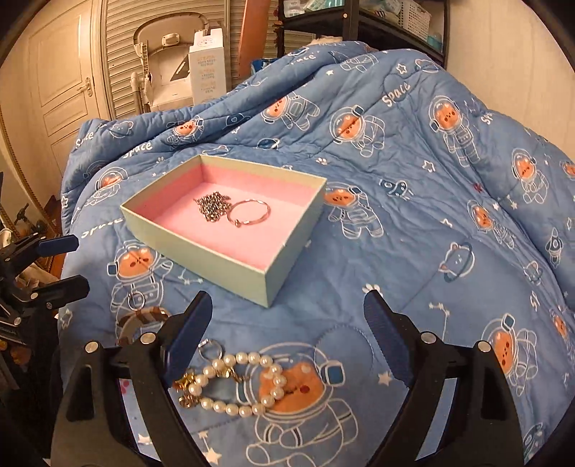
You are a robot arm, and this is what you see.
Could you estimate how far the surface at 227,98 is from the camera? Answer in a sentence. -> The surface at 227,98 has a depth from the camera of 40.1 cm.
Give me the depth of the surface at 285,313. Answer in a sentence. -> From where the picture was taken, the surface at 285,313 is about 17.7 cm away.
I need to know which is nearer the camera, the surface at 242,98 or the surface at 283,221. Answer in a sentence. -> Between the surface at 242,98 and the surface at 283,221, the lens is nearest to the surface at 283,221.
